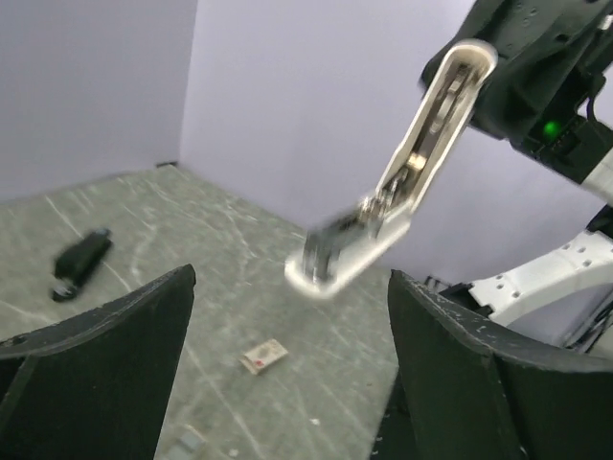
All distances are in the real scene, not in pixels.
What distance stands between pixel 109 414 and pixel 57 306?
20.16 inches

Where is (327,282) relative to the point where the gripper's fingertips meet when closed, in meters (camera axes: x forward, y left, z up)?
(0.035, -0.017, -0.007)

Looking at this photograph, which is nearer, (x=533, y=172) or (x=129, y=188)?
(x=533, y=172)

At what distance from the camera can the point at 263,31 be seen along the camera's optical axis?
31.45 inches

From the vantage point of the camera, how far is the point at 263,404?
0.463 m

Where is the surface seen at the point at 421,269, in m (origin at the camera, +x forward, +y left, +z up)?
(0.839, -0.261, -0.084)

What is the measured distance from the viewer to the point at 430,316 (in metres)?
0.099

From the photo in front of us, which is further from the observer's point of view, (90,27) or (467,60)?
(90,27)

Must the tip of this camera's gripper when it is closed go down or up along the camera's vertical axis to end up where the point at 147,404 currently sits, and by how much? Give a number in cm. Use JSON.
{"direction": "down", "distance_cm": 3.2}

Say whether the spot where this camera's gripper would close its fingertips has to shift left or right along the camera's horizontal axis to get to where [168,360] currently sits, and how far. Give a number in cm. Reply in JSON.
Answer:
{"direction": "left", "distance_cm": 3.9}

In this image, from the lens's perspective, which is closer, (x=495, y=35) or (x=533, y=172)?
(x=495, y=35)

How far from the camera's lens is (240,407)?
0.451 metres

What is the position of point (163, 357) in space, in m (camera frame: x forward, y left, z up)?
(0.118, 0.045, -0.040)

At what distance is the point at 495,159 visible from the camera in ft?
2.300

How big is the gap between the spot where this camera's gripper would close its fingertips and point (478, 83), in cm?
15.1

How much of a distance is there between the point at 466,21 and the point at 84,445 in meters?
0.292

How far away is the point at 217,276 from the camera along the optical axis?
648mm

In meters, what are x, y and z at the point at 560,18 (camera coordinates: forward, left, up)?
(0.226, -0.156, 0.130)

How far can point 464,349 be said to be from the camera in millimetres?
79

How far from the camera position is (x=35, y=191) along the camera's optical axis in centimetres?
72.3

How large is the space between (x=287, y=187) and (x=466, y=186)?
1.311 ft

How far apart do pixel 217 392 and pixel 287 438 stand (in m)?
0.101

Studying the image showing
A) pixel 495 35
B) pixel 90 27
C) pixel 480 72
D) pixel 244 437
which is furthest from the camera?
pixel 90 27

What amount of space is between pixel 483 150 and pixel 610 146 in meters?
0.362

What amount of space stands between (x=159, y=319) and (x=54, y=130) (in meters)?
0.758

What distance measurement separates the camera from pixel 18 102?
626 mm

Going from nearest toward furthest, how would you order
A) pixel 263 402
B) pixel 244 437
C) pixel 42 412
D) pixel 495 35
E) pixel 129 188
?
pixel 42 412 < pixel 495 35 < pixel 244 437 < pixel 263 402 < pixel 129 188
